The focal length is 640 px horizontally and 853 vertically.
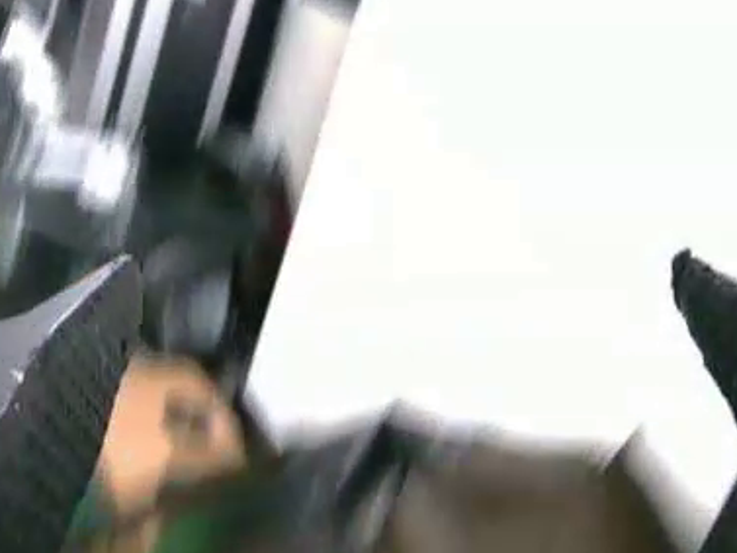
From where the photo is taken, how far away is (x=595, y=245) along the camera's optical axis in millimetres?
569

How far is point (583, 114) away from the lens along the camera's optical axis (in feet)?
1.939

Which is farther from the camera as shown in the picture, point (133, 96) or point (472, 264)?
point (133, 96)

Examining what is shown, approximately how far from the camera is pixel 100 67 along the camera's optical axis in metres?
1.080

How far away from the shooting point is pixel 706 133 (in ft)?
1.687

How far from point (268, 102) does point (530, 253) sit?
0.733 m

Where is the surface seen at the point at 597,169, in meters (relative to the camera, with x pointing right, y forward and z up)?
(0.205, 0.576, 0.072)

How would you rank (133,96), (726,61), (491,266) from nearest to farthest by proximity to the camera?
(726,61)
(491,266)
(133,96)

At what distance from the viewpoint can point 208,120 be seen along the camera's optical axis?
119.9cm

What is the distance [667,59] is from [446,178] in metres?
0.235

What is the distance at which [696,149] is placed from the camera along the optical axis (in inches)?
20.42

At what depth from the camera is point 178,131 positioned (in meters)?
1.176

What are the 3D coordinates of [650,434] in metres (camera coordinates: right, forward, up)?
(0.226, 0.518, -0.096)

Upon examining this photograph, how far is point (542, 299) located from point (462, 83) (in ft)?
0.684

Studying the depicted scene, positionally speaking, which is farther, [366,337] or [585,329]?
[366,337]

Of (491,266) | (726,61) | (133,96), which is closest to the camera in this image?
(726,61)

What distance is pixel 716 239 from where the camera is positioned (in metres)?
0.500

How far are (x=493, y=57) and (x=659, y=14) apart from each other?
0.551 feet

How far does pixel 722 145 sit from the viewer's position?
505mm

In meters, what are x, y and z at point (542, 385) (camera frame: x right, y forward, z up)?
(0.160, 0.590, -0.076)

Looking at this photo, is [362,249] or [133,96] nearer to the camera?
[362,249]

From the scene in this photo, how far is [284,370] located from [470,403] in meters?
0.308

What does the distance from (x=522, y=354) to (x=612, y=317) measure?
0.090 meters
